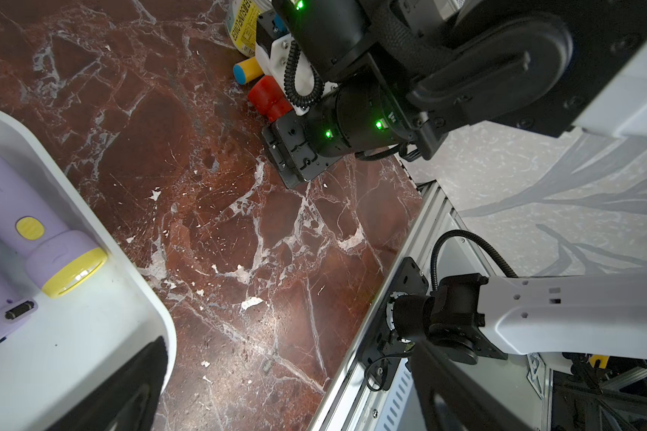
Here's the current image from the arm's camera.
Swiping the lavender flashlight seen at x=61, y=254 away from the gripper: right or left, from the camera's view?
left

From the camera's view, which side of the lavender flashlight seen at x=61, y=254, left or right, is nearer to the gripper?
right

